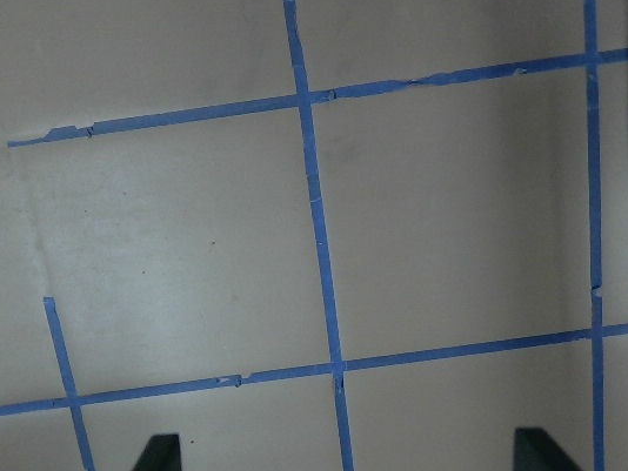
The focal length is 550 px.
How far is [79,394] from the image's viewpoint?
499 mm

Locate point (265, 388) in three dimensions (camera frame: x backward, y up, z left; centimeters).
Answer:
(-50.3, -14.2, 4.5)

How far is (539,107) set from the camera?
1.509ft

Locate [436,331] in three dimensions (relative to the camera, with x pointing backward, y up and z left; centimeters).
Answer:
(-49.7, -8.8, -11.1)

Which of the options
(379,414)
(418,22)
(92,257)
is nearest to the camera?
(418,22)

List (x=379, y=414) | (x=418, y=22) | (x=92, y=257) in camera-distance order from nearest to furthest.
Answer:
(x=418, y=22), (x=92, y=257), (x=379, y=414)

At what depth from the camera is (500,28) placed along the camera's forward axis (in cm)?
44.7

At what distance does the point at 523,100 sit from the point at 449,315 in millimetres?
194

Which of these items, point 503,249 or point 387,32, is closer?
point 387,32

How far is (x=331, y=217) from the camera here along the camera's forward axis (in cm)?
47.3

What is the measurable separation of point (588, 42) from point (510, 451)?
1.223 feet

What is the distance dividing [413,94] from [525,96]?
93 mm

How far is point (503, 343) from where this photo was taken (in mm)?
501

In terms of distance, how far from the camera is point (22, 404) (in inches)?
19.66

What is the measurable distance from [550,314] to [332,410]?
8.57 inches

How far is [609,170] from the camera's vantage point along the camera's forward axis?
0.472 metres

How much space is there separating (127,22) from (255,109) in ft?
0.399

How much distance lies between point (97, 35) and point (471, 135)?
1.037ft

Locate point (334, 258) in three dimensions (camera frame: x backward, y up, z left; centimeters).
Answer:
(-48.1, -2.1, -1.8)

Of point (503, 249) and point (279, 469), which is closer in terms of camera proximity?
point (503, 249)

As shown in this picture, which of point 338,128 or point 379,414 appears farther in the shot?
point 379,414

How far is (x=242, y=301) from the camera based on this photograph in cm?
48.6

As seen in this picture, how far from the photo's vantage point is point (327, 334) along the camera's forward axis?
49.4 cm
